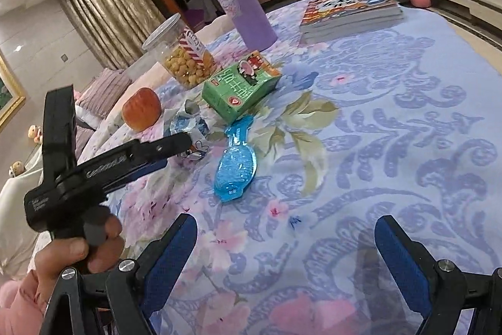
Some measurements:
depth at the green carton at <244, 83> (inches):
10
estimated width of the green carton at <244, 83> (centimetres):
5
